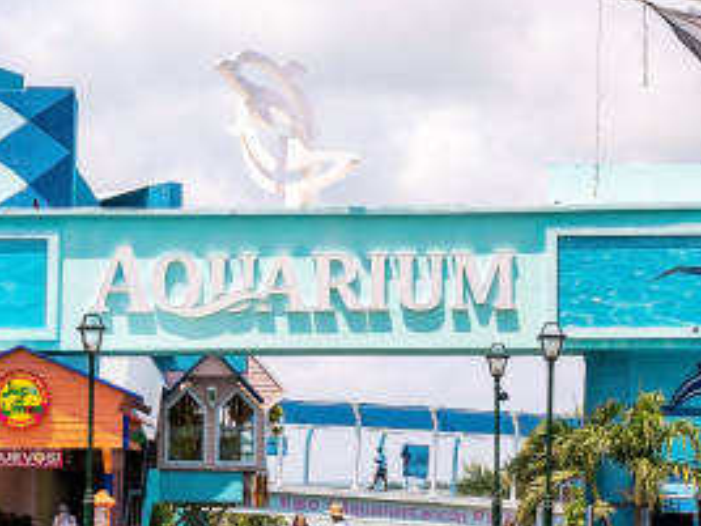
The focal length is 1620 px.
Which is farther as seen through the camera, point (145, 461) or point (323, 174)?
point (145, 461)

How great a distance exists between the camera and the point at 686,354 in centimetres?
3587

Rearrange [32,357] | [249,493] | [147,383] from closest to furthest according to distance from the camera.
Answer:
[32,357] < [249,493] < [147,383]

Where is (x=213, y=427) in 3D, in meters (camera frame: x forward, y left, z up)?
(39.66, 3.39, -4.06)

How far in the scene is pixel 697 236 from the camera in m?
35.2

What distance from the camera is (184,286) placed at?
118 ft

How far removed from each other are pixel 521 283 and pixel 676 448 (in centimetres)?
487

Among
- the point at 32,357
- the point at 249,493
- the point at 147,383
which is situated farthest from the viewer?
the point at 147,383

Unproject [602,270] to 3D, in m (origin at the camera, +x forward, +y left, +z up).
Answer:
(35.39, -5.49, -0.18)

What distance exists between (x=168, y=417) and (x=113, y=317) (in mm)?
4754

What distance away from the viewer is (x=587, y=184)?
3729cm

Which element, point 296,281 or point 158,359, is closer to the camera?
point 296,281

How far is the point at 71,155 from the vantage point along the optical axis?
3871 cm

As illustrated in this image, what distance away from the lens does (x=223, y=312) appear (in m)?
35.8

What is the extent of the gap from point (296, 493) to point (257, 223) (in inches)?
771

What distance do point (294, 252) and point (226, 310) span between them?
1982 millimetres

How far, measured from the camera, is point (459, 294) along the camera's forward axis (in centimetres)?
3556

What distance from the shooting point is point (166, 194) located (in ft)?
159

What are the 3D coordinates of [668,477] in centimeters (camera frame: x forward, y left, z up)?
(3292, -647, -437)

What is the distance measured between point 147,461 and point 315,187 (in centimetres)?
1349

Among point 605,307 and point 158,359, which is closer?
point 605,307

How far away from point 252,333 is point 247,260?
163 cm

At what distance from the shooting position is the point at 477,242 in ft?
117
